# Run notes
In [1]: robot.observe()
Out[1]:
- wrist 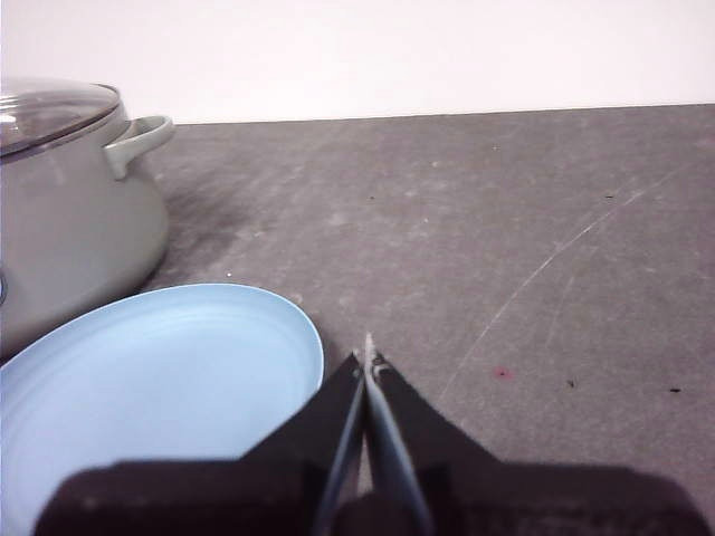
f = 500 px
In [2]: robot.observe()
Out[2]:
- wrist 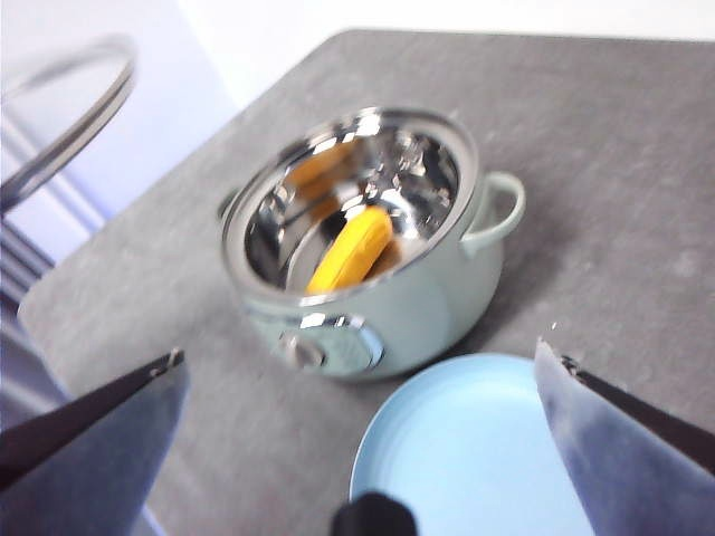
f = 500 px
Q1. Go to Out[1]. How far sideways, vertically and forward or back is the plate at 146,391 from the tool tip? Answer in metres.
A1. It's 0.130 m to the left, 0.106 m down and 0.138 m forward.

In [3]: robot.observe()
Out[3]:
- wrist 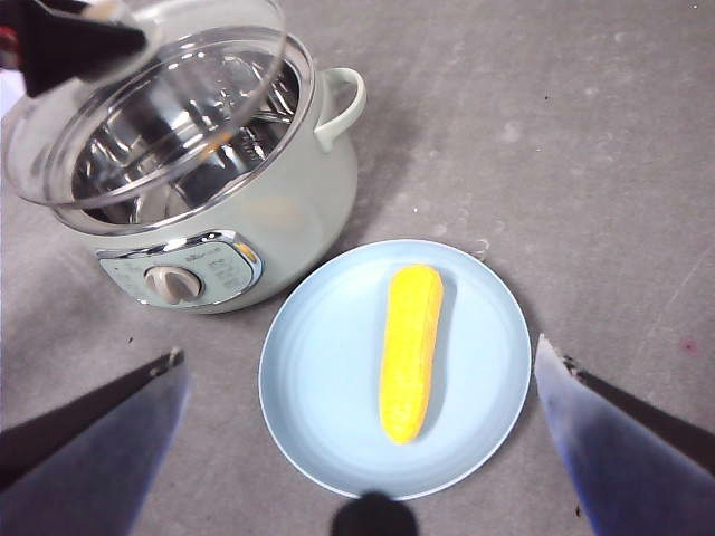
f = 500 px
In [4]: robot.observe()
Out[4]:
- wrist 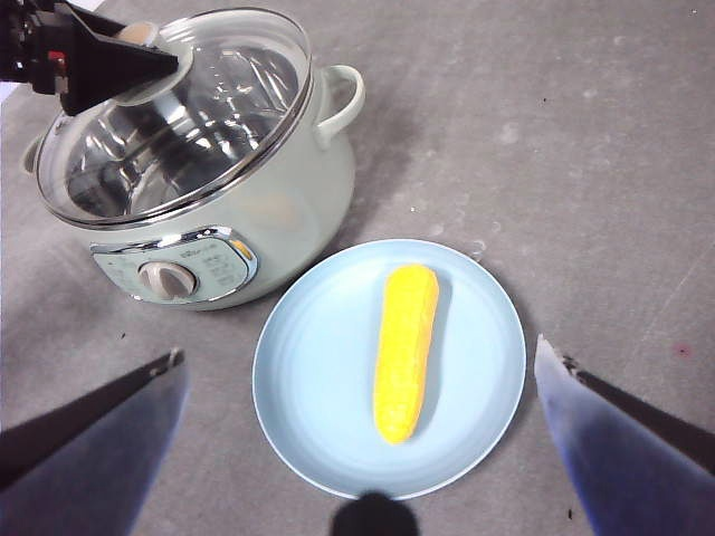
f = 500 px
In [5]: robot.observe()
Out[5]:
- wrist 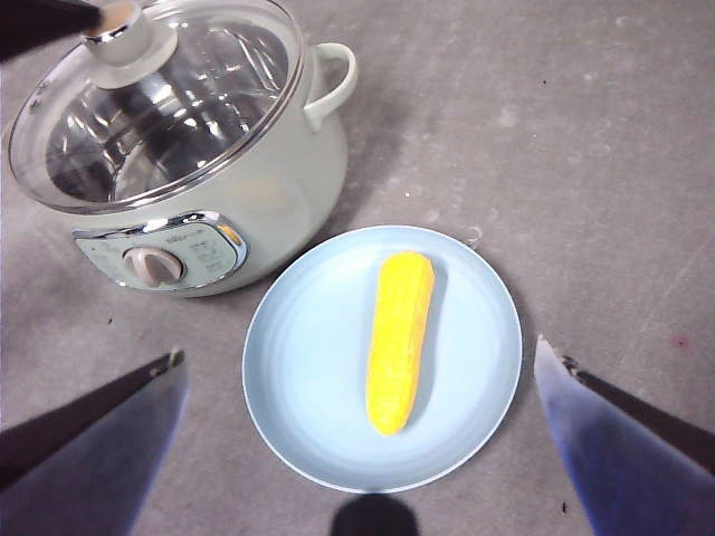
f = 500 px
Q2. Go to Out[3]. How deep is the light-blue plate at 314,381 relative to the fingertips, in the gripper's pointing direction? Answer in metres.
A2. Something like 0.214 m.

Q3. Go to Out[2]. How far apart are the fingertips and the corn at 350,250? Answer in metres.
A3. The fingertips are 0.335 m from the corn at 350,250.

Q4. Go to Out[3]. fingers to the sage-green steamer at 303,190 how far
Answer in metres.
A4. Roughly 0.264 m.

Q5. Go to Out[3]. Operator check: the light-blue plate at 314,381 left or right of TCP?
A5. Confirmed: left.

